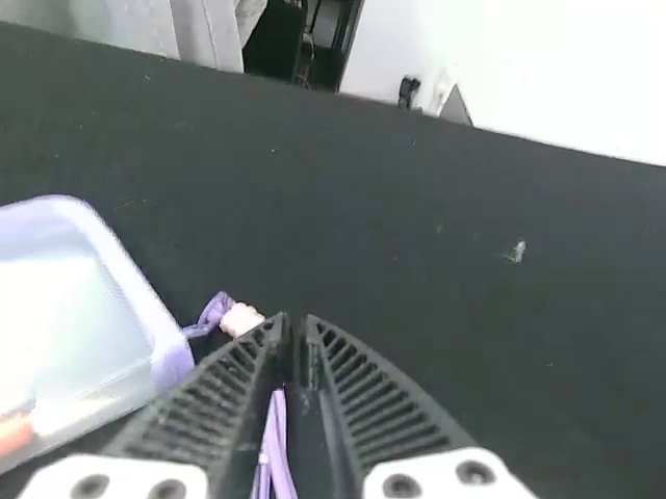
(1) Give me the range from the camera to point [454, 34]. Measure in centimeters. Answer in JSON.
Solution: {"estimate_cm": 109.8}
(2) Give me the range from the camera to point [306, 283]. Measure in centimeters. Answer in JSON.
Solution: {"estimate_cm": 26.6}
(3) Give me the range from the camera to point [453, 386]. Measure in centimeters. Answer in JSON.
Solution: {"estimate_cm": 24.1}
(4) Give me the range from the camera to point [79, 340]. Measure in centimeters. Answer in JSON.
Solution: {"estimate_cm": 22.6}
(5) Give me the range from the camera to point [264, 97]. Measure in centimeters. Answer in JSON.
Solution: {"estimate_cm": 37.3}
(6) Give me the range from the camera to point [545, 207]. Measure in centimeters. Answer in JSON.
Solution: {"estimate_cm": 34.7}
